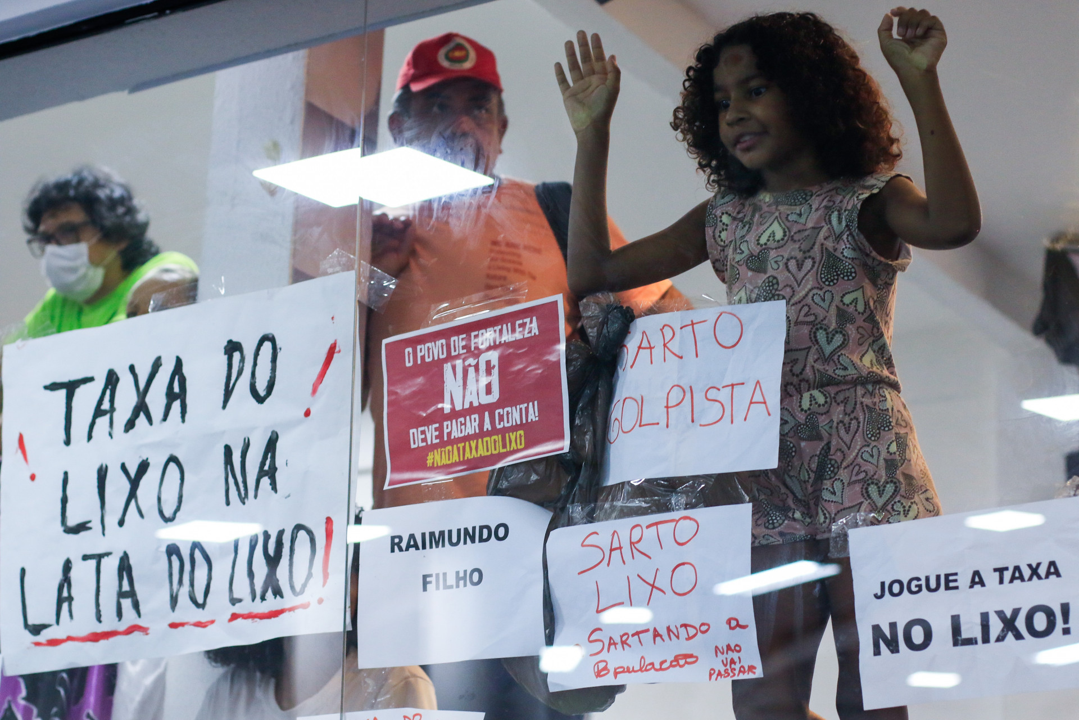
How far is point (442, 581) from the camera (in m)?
4.397
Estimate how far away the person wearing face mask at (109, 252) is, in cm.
496.1
